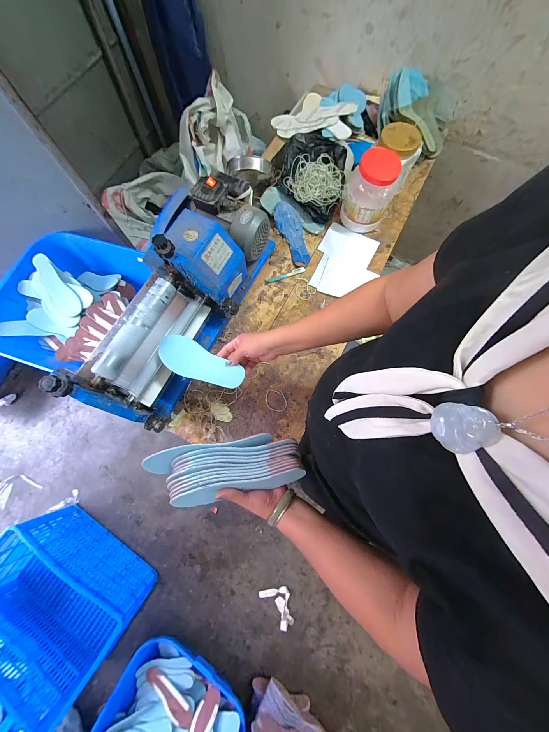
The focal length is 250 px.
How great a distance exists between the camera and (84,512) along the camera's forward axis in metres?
1.232

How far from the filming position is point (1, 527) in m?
1.232

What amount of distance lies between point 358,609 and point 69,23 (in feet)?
6.813

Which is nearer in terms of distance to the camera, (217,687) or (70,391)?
(70,391)

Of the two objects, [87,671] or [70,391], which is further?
[87,671]

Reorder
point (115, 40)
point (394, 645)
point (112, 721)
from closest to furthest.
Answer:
point (394, 645), point (112, 721), point (115, 40)

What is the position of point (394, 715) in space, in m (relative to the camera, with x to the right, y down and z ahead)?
(0.506, 1.474, 1.034)

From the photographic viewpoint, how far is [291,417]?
689 mm

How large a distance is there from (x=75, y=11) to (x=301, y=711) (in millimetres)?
2985

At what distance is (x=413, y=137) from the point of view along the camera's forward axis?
0.735 meters

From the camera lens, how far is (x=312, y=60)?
100.7 centimetres

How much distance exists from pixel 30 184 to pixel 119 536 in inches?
59.48

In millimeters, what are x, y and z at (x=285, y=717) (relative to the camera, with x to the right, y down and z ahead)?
(43, 1350, 942)

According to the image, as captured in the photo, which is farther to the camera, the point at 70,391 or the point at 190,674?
the point at 190,674

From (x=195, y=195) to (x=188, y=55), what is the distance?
3.472ft

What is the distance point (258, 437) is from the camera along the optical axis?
0.451 metres

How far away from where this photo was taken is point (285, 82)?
44.58 inches

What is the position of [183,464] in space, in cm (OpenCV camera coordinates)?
(-15.8, 17.2, 42.7)

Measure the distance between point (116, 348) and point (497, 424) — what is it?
2.044 feet

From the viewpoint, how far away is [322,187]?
841mm

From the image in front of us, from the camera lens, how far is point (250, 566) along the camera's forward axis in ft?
3.898

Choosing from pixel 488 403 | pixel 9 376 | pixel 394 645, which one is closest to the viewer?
pixel 488 403

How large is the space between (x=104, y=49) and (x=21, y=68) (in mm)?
378
